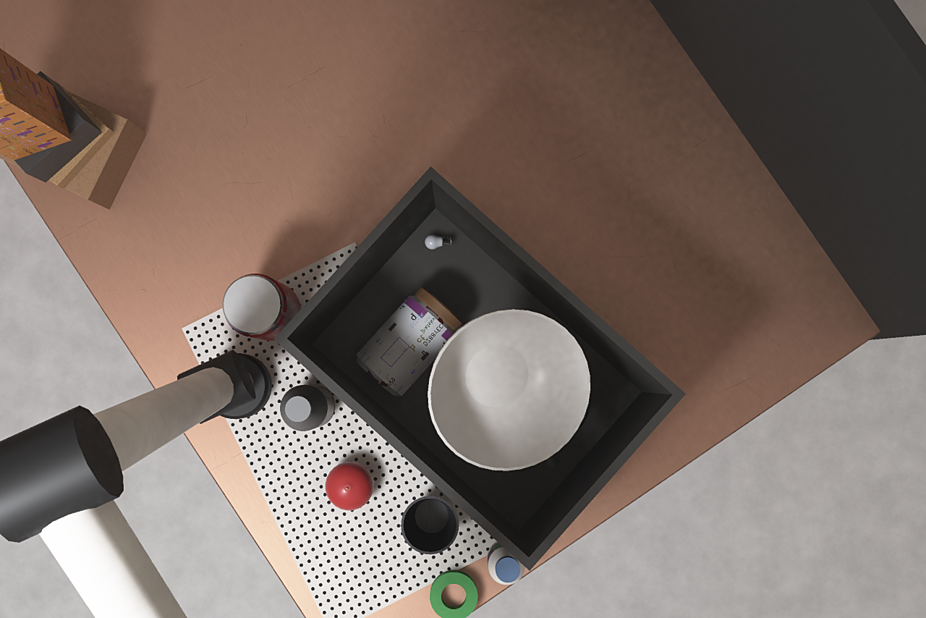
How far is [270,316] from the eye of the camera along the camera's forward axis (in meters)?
1.334

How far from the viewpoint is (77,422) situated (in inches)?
28.00

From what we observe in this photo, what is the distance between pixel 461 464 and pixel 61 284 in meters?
1.122

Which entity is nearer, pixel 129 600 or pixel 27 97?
pixel 129 600

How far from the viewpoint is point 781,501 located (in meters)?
2.207

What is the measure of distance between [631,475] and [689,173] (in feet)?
1.320

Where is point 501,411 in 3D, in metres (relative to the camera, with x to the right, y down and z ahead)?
(0.045, 0.119, 1.323)

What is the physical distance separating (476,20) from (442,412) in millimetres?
551

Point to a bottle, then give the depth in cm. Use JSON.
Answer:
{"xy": [307, 407], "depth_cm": 132.8}

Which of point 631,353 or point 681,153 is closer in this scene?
point 631,353

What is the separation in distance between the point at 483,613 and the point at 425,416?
0.855 metres

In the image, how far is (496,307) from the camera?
4.851ft

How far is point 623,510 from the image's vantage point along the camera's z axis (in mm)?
2205

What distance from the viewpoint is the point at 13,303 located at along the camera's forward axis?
2.226 meters

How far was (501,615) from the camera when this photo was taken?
86.32 inches

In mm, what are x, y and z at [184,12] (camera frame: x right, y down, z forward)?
(-370, -393, 1506)

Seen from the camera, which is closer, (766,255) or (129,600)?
(129,600)

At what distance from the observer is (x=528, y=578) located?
2197mm
